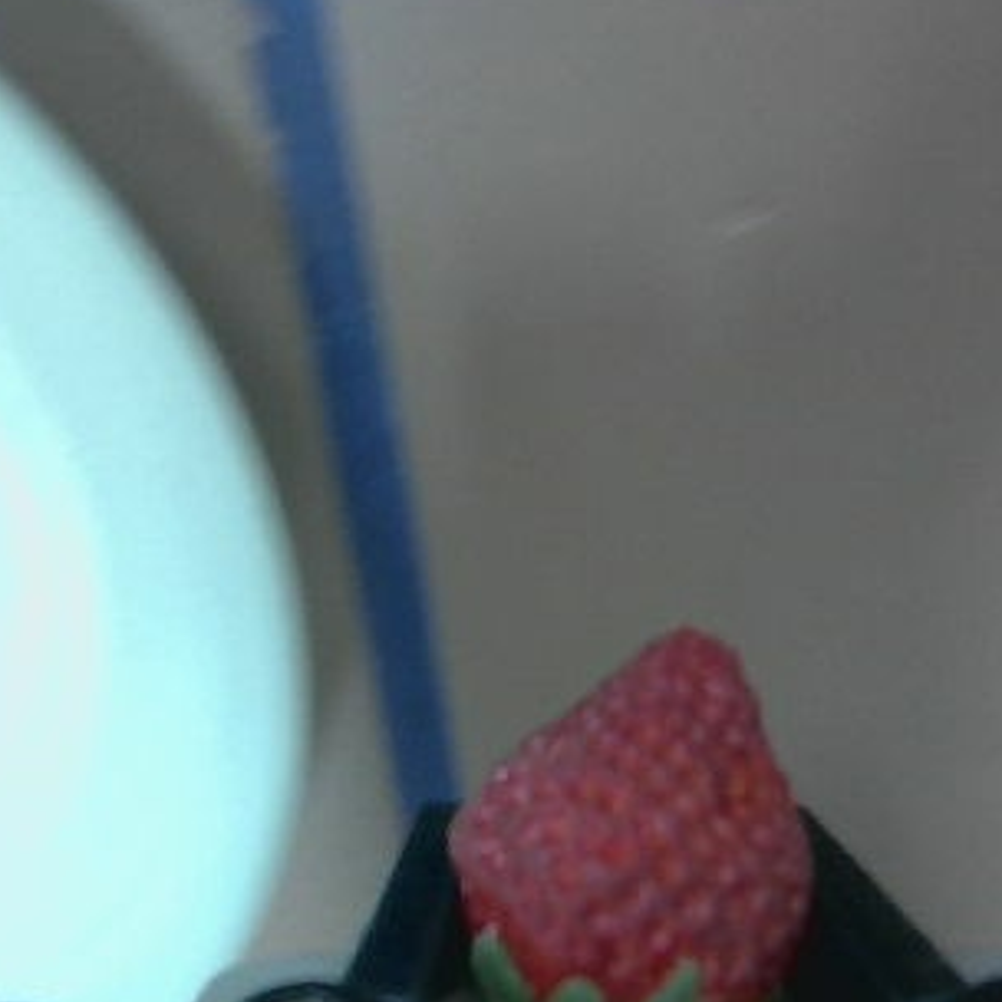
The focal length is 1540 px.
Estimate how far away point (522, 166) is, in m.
0.17
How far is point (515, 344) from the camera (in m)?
0.18
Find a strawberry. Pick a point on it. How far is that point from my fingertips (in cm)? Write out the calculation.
Where the fingertips would meet: pixel (618, 902), depth: about 15.9 cm
Strawberry: pixel (631, 855), depth: about 11.8 cm
Forward = object depth - fingertip depth = 11.8 - 15.9 = -4.1 cm
Right of the fingertips: about -0.2 cm
Down from the fingertips: about -1.4 cm
Straight-line distance = sqrt(forward^2 + right^2 + down^2) = sqrt((-4.1)^2 + (-0.2)^2 + (-1.4)^2) = 4.3 cm
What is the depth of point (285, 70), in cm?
16.9
